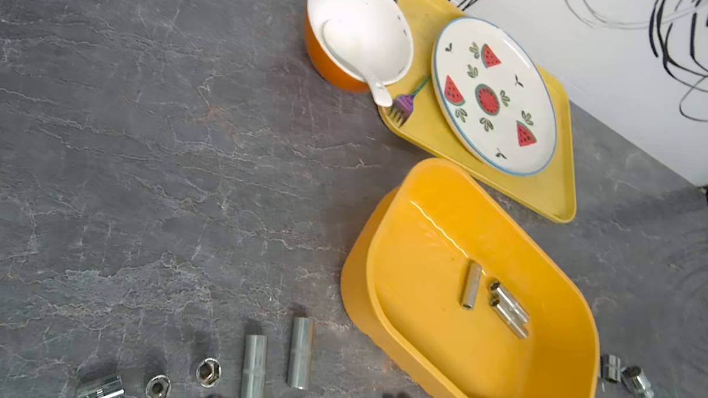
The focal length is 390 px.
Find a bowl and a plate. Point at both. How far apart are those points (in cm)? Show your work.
Bowl: at (346, 1), depth ≈ 40.1 cm
Plate: at (493, 98), depth ≈ 50.1 cm
Gap in the image plane ≈ 21.2 cm
Depth gap = 50.1 - 40.1 = 10.0 cm
Distance = sqrt(gap in the image plane^2 + depth gap^2) = sqrt(21.2^2 + 10.0^2) = 23.4 cm
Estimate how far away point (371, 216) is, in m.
0.343
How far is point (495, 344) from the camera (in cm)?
39.4
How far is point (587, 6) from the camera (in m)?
0.519
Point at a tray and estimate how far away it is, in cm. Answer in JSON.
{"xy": [544, 193], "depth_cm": 49.9}
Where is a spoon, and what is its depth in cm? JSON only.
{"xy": [381, 95], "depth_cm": 33.1}
